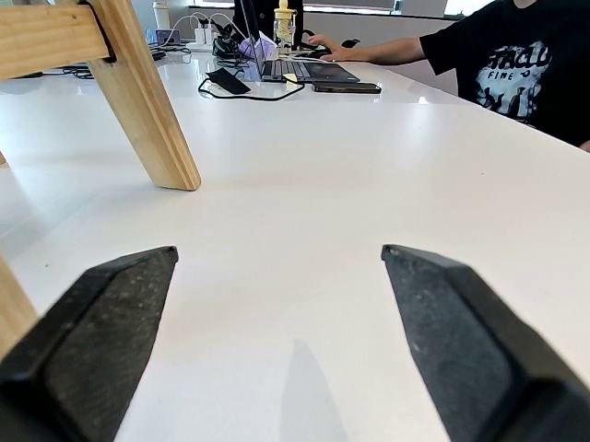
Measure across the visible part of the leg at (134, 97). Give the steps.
Real size ≈ 4.1 cm
Edge pixels: (111, 107), (163, 86)
Size in the image = sqrt((163 - 111)^2 + (107 - 86)^2) = 56 px
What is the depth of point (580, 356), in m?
0.132
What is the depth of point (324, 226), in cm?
20.3
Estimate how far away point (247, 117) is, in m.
0.407
